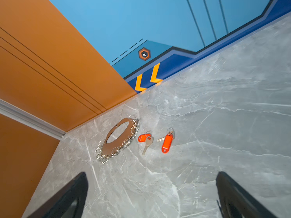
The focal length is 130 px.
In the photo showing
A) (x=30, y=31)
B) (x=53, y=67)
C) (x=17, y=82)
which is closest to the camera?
(x=30, y=31)

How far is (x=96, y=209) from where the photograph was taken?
0.372 metres

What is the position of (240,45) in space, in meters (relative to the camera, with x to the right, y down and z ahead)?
(0.275, -0.172, 0.360)

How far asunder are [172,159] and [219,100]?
175 mm

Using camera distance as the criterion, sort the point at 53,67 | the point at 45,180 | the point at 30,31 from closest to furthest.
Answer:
the point at 30,31, the point at 53,67, the point at 45,180

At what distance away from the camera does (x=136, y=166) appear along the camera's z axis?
0.364m

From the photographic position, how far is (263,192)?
192mm

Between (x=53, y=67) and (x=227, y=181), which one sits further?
(x=53, y=67)

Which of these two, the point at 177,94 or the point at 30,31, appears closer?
the point at 177,94

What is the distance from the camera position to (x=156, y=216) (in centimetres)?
26.9

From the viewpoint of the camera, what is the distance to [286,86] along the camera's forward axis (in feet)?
0.782

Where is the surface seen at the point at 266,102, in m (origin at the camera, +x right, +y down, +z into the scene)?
(0.238, -0.013, 0.247)

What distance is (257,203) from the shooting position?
0.064 meters

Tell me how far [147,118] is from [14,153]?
0.717 meters

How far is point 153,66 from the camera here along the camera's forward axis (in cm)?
49.8

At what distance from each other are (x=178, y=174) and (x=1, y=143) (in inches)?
33.26

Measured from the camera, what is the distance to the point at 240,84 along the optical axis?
29.9 centimetres

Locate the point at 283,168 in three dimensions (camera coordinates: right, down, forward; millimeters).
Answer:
(206, 83, 191)

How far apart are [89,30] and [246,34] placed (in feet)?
1.620

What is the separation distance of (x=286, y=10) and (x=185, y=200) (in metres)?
0.533

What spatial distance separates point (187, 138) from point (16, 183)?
82.6 cm

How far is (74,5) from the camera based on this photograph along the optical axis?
1.235ft

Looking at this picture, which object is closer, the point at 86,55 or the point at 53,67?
the point at 86,55
